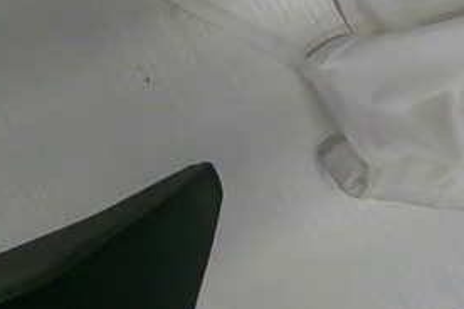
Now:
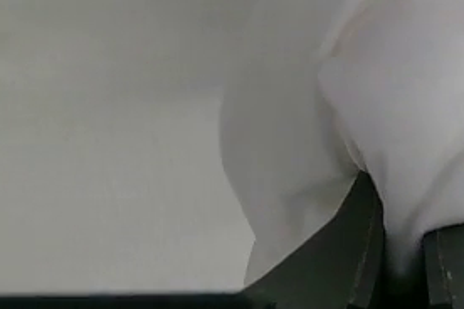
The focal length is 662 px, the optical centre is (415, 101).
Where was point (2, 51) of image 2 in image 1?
out of view
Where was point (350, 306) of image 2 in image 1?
on the gripper
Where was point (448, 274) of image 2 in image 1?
on the gripper
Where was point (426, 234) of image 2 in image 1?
on the gripper
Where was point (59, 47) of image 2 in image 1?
out of view
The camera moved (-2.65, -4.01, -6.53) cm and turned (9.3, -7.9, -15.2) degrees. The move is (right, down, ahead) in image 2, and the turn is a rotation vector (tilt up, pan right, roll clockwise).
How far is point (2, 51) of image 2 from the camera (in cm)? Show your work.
Same point in image 1: out of view, so can't triangulate
Depth by eye ≈ 35.9 cm
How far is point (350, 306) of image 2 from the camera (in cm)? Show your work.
Same point in image 1: it moves with the camera, so can't triangulate
Depth by eye ≈ 7.2 cm
